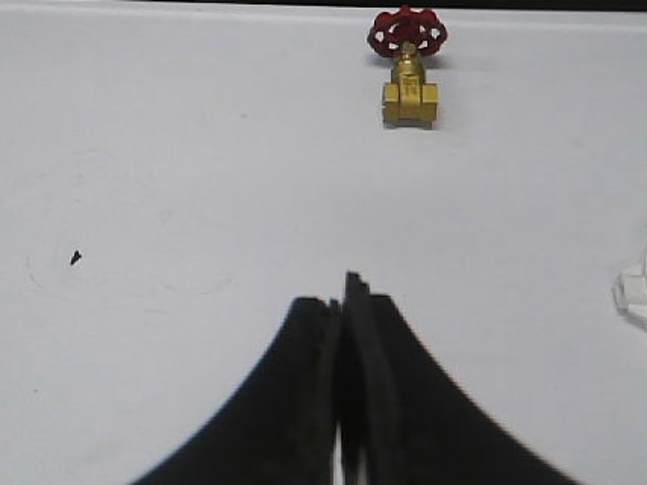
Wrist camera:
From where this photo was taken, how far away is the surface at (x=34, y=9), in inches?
That's 21.0 in.
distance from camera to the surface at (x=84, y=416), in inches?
14.2 in or so.
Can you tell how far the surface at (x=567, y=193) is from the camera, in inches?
17.2 in or so.
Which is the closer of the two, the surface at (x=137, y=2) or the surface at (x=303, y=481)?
Looks like the surface at (x=303, y=481).
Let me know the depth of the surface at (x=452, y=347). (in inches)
Close to 15.0 in.
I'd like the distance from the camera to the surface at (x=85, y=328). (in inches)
The surface at (x=85, y=328) sits about 15.2 in away.
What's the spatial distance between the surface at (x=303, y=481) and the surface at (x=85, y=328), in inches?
Approximately 13.3 in.
